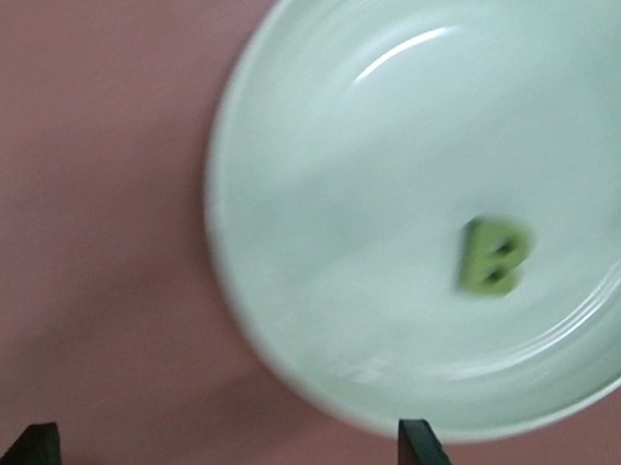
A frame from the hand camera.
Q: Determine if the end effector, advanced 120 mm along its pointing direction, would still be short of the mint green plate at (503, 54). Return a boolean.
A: False
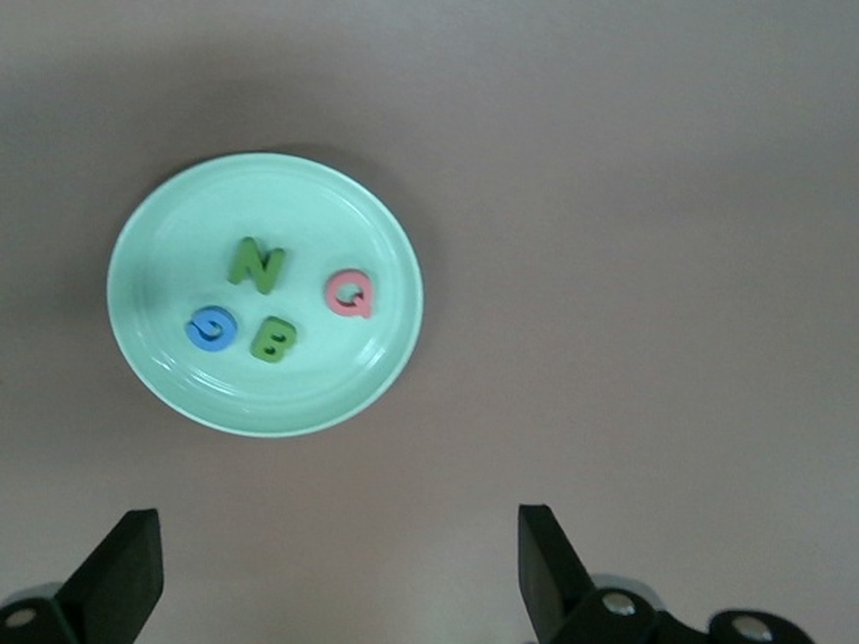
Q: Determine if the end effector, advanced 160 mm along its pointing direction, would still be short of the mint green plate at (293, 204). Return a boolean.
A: True
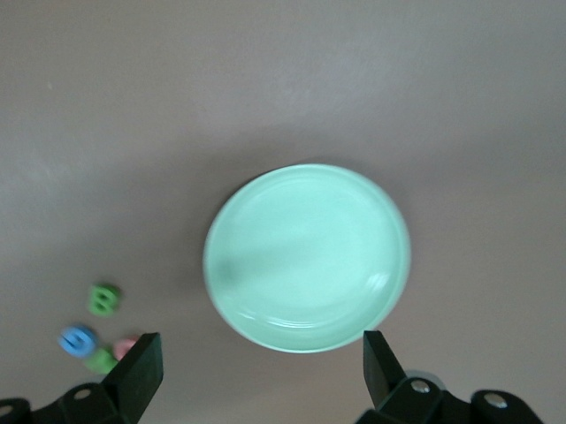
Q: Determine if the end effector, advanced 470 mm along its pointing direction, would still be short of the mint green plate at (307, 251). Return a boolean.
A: False
